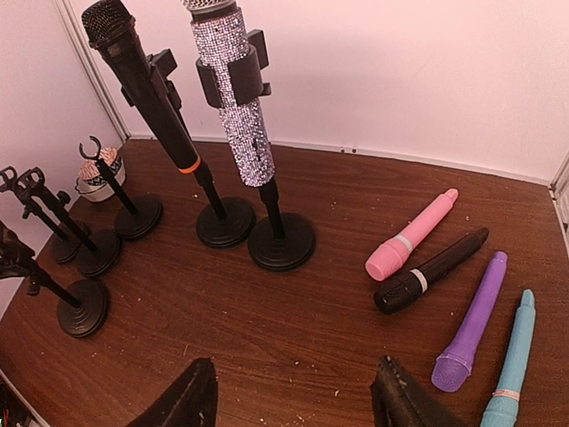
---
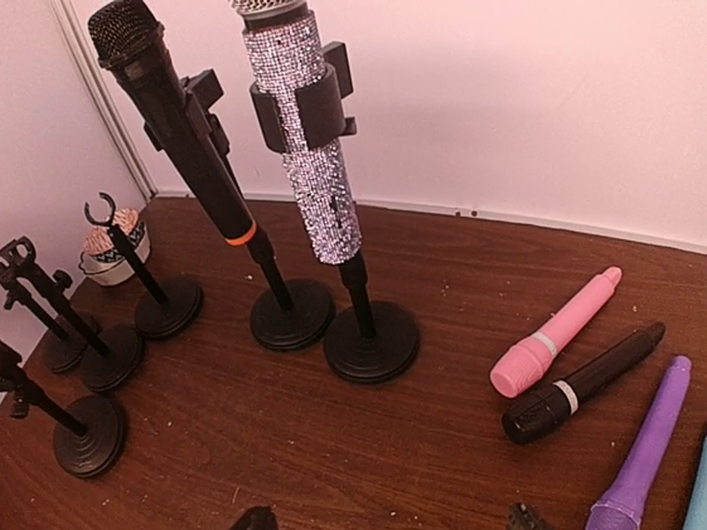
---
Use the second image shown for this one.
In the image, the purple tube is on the right.
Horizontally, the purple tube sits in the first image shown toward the right.
